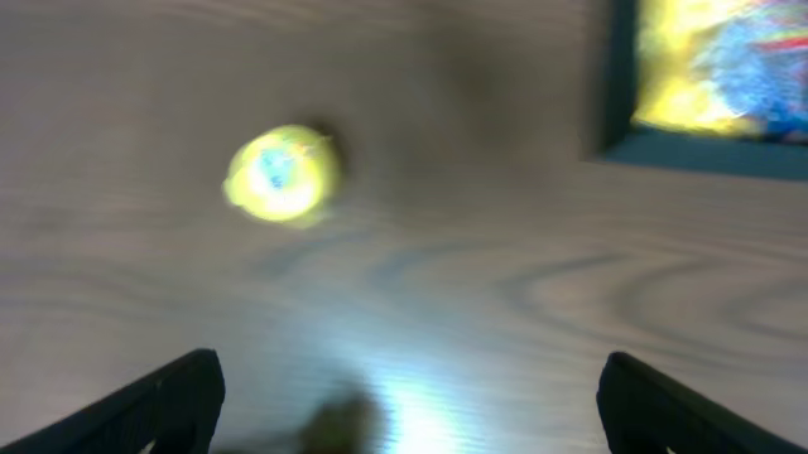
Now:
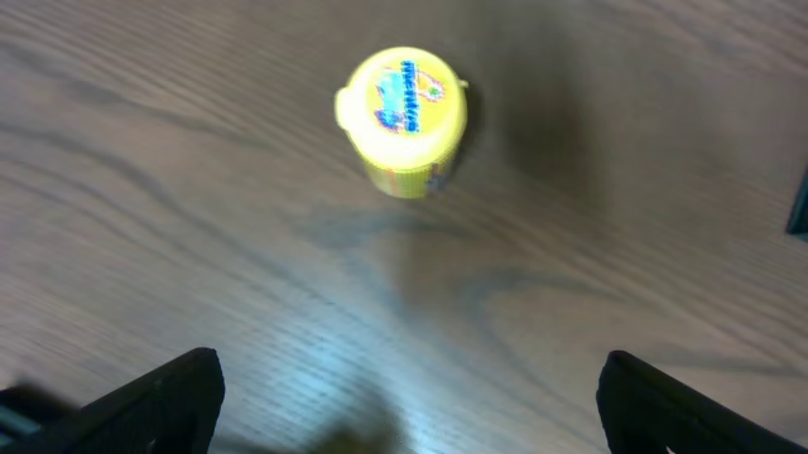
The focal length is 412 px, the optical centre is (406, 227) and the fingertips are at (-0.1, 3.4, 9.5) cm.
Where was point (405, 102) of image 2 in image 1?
[270, 176]
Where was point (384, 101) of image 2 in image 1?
[257, 179]
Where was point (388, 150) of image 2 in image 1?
[277, 209]
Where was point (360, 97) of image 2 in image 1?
[240, 182]
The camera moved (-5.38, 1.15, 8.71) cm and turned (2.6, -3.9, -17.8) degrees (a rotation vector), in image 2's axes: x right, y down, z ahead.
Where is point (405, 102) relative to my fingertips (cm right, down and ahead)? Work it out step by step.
Same point in image 1: (270, 176)
Lens distortion: small
Corrected for the turn = (270, 176) rotated by (-2.6, 3.9, 17.8) degrees = (319, 162)
Parallax in x = 319 - 405 = -86 px
Pixels from centre = 319 - 406 = -87 px
Depth = (focal length * move right - pixels from centre * move ahead) / parallax = (412 * (-5.38) - (-87) * 8.71) / (-86) = (-2216.56 - (-757.77)) / (-86) = -1458.79 / (-86) = 17.0 cm
Right of the camera = (x - centre x) * depth / focal length = (405 - 406) * 17.0 / 412 = 0.0 cm
Down from the camera = (y - centre y) * depth / focal length = (102 - 227) * 17.0 / 412 = -5.2 cm
From the fingertips = (right, down, depth) - fingertips = (0.0, -5.2, 17.0) - (-0.1, 3.4, 9.5) = (0.1, -8.6, 7.5) cm
Between the fingers? no
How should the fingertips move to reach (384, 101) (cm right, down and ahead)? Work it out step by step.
Same point in image 1: (257, 179)
Lens distortion: small
Corrected for the turn = (257, 179) rotated by (-2.6, 3.9, 17.8) degrees = (307, 161)
Parallax in x = 307 - 384 = -77 px
Pixels from centre = 307 - 406 = -99 px
Depth = (focal length * move right - pixels from centre * move ahead) / parallax = (412 * (-5.38) - (-99) * 8.71) / (-77) = (-2216.56 - (-862.29)) / (-77) = -1354.27 / (-77) = 17.6 cm
Right of the camera = (x - centre x) * depth / focal length = (384 - 406) * 17.6 / 412 = -0.9 cm
Down from the camera = (y - centre y) * depth / focal length = (101 - 227) * 17.6 / 412 = -5.4 cm
From the fingertips = (right, down, depth) - fingertips = (-0.9, -5.4, 17.6) - (-0.1, 3.4, 9.5) = (-0.8, -8.8, 8.1) cm
Between the fingers? no
